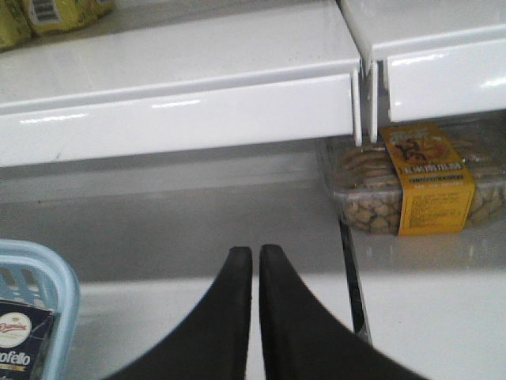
Operator: Figure out if the end effector must move up or down in its own image frame to point at the basket at x=37, y=277.
Robot: Down
Operator: By how much, and which way, is the basket at x=37, y=277 off to the side of the gripper?
Robot: Left by 17.2 cm
Operator: Forward gap along the tool axis between gripper tips and the yellow label at x=436, y=180?
Robot: Approx. 29.2 cm
Operator: What's the approach distance from the fingertips to the basket at x=37, y=277?
Robot: Approx. 16.8 cm
Operator: what sideways move puts the gripper in line with the yellow label at x=436, y=180?
Robot: Right by 20.3 cm
